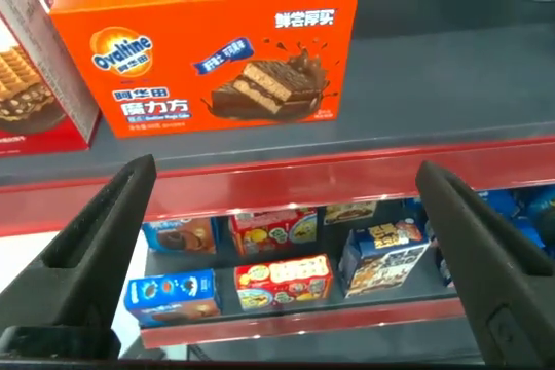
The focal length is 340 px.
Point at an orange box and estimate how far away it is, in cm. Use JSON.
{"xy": [204, 67], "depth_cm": 21.6}
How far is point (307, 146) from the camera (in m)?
0.247
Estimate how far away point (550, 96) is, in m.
0.275
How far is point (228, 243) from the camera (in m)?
0.636
